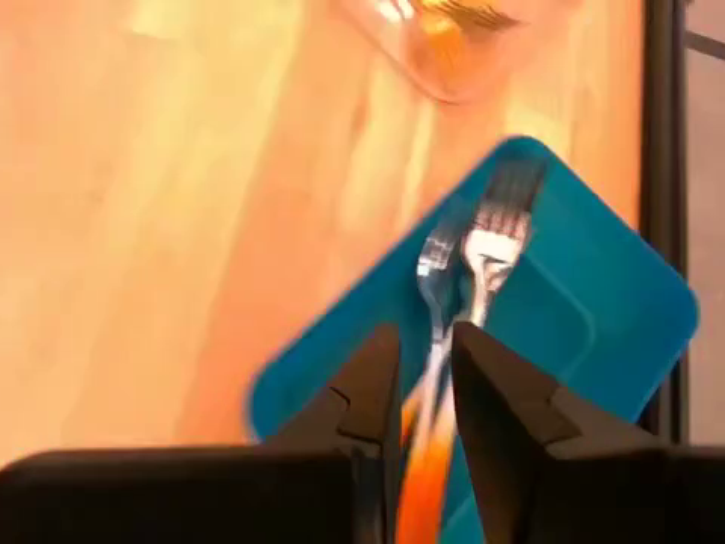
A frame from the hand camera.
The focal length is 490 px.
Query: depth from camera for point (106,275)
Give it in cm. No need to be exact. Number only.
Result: 24
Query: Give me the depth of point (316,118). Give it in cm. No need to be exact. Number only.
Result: 29
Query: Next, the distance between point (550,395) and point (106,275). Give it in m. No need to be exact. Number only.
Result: 0.23
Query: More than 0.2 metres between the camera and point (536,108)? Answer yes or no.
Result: Yes.
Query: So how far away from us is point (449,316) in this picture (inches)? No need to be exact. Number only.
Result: 10
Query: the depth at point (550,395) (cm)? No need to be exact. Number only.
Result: 7
